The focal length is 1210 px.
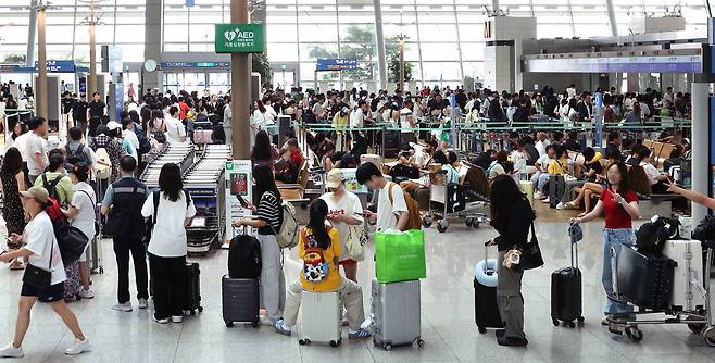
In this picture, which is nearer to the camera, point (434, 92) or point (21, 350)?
point (21, 350)

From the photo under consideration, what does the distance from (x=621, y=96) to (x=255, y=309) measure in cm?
2633

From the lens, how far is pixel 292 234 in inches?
411

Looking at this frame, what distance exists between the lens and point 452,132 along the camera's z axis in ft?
74.8

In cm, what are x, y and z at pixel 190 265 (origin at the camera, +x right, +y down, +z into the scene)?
(-151, 76, 1095)

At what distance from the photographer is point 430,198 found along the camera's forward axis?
17.6 meters

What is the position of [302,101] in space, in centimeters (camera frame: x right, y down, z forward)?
(-171, -249, 3791)

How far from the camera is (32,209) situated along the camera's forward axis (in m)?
9.23

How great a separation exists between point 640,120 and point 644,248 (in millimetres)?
18905

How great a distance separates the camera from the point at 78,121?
3328 cm

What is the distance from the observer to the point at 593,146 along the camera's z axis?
25.5 metres

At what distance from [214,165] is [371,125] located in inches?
520

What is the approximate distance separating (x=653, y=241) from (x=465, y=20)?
1800 inches

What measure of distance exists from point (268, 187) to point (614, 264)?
3039 millimetres

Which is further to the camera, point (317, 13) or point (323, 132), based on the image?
point (317, 13)

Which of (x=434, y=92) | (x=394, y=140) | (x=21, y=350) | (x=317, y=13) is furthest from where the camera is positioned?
(x=317, y=13)

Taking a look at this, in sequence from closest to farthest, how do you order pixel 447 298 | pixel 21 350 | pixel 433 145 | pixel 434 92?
pixel 21 350 < pixel 447 298 < pixel 433 145 < pixel 434 92

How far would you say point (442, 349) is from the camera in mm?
9719

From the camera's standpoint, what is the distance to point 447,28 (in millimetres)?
54500

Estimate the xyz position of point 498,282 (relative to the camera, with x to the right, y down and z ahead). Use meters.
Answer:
(1.13, 0.81, 9.78)

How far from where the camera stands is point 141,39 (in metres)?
54.1

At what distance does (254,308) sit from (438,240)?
584cm

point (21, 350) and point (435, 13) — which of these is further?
point (435, 13)
